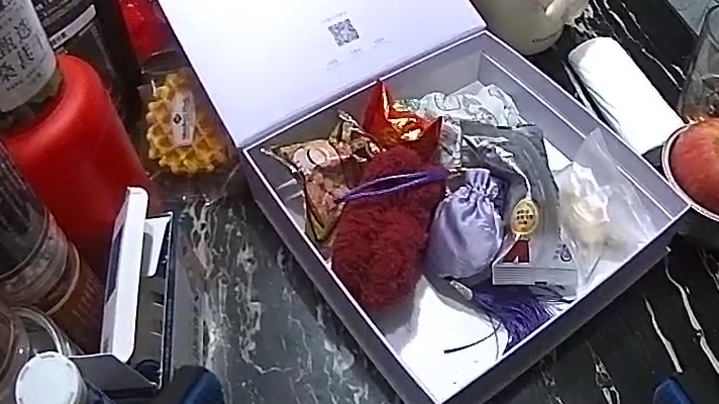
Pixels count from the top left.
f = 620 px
Ranked by vertical place in the image, with rank 1 nearest the top edge, which of the red canister or the small lilac satin pouch located at (472, 224) has the higher-numbered rank?
The small lilac satin pouch.
Scanning this photo from bottom to top, which do you reach first, the small lilac satin pouch located at (472, 224) or the red canister?
The small lilac satin pouch.
From the camera's view, which way should the red canister be slid if it is meant to get closer to the small lilac satin pouch located at (472, 224) sideways: left or right?
Right.
Reading the image from its right edge, does the red canister come later than the dark red fuzzy pouch located at (381, 234)?
Yes.
To look directly at the small lilac satin pouch located at (472, 224), should a person facing the camera head-on turn right or left?
Left.
